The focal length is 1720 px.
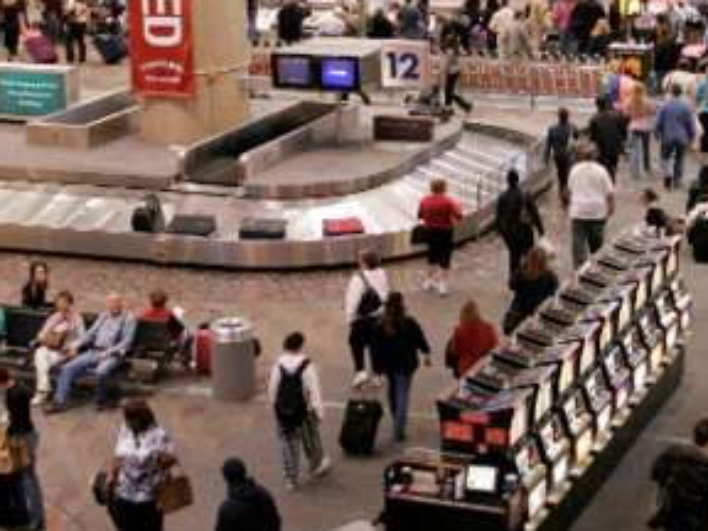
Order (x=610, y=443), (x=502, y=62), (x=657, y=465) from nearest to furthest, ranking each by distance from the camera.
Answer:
(x=657, y=465), (x=610, y=443), (x=502, y=62)

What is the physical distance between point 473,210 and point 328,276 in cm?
215

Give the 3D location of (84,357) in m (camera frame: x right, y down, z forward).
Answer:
(-2.11, 0.72, 14.04)

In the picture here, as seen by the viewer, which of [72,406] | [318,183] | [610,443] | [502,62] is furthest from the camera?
[502,62]

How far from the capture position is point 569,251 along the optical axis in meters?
17.7

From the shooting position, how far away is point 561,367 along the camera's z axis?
35.8ft

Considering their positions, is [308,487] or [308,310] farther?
[308,310]

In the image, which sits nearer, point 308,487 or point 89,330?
point 308,487

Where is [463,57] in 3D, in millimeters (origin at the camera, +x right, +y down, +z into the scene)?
(1715, -3272, 27029)

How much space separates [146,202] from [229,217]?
2.86ft

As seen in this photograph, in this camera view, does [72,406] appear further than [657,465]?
Yes

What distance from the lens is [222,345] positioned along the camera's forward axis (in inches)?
544

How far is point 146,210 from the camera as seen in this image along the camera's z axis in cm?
1789

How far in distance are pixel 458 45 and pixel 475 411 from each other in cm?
1664

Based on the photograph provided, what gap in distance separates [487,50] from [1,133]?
32.8 ft

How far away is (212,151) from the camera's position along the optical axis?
19.7m

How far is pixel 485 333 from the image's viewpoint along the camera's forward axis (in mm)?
12546

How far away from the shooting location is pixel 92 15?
101ft

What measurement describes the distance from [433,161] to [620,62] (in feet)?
17.6

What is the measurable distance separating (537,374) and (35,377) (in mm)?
5308

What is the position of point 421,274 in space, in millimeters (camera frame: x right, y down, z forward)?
(680, 86, 17365)

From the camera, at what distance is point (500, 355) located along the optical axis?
11403mm

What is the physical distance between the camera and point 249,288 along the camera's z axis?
55.8ft
